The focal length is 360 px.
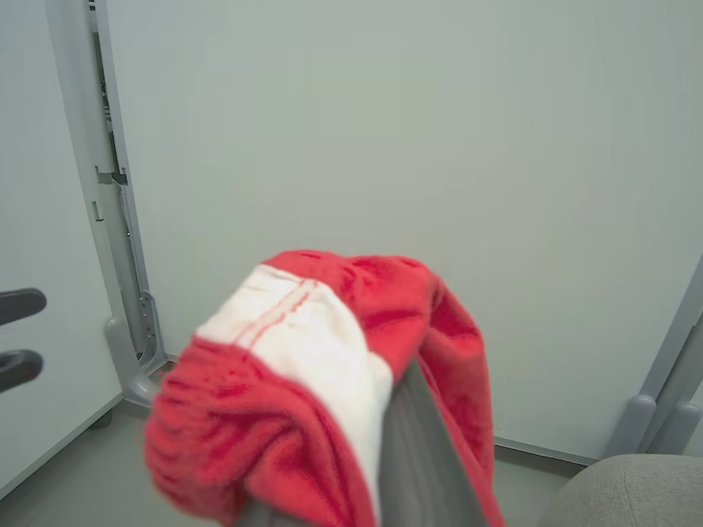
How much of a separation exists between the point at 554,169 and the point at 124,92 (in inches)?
28.32

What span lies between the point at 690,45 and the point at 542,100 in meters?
0.173

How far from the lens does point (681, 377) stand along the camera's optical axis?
0.551 metres

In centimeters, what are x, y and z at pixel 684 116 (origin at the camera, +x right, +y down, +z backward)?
(42.1, -18.7, -43.9)

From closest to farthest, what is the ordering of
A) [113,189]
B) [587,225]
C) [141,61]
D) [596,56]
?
[596,56] → [587,225] → [141,61] → [113,189]

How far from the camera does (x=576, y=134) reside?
478 millimetres

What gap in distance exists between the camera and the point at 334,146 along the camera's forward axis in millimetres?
568

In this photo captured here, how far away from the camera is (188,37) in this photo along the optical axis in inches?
21.84

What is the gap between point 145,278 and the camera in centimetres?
77.5

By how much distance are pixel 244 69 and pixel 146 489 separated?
2.411 feet

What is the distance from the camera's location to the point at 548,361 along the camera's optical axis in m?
0.600

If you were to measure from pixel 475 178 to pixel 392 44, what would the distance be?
0.726 ft

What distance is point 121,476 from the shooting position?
0.638 meters

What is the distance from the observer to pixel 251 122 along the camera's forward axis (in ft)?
1.930

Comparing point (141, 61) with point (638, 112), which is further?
point (141, 61)

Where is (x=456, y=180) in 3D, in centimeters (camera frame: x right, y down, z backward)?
(15.8, -12.5, -54.0)

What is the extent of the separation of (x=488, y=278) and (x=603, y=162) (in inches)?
8.87

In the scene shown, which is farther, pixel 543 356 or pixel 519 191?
pixel 543 356

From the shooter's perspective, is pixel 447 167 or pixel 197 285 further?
pixel 197 285

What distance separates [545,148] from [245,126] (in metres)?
0.460

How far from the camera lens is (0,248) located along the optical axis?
47.0 cm

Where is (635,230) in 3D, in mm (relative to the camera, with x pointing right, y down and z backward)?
(401, -47, -500)

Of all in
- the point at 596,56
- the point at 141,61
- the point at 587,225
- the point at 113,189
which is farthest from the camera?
the point at 113,189
